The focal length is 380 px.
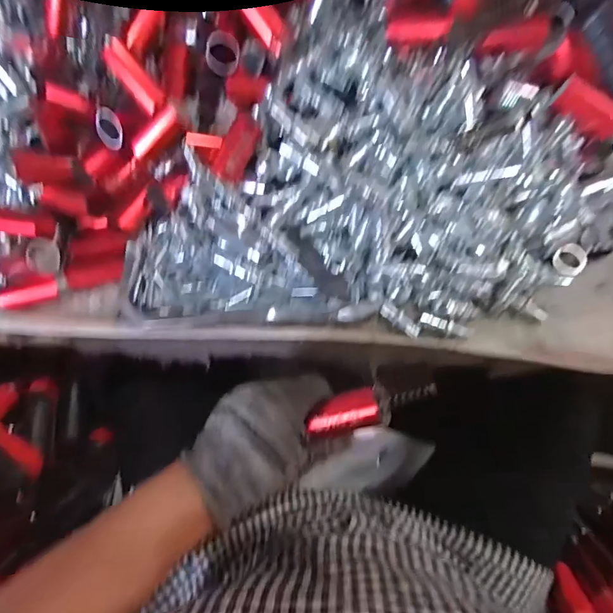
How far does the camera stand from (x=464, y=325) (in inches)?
14.85

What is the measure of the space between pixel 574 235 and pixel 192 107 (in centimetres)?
38.9

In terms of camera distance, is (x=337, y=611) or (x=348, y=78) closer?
(x=337, y=611)

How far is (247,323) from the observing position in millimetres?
385

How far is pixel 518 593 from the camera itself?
41.4 centimetres

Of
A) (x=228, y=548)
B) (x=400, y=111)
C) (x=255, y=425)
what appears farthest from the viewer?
(x=228, y=548)

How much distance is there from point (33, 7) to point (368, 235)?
43.1 cm

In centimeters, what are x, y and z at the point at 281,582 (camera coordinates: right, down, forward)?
(-1.6, 17.9, 24.9)

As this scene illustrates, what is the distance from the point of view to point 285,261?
1.293ft

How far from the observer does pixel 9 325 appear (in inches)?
15.55

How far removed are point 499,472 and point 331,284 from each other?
1.164 ft

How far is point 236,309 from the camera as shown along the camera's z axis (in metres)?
0.38

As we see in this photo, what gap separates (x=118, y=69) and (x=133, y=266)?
0.598 feet

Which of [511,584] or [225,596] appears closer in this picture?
[225,596]

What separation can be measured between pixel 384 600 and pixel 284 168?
34.7cm

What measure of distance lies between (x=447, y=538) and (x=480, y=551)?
0.04 m

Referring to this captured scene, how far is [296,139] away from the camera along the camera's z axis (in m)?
0.36

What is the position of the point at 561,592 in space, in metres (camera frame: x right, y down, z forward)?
(0.292, 0.328, 0.440)

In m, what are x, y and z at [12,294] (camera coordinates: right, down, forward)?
(-0.299, -0.012, 0.391)

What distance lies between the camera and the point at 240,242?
0.39m

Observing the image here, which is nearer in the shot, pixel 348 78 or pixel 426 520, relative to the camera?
pixel 348 78

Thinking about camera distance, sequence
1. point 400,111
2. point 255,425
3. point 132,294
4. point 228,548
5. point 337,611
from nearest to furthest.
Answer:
point 337,611 < point 255,425 < point 400,111 < point 132,294 < point 228,548

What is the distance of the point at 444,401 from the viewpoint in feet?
1.83
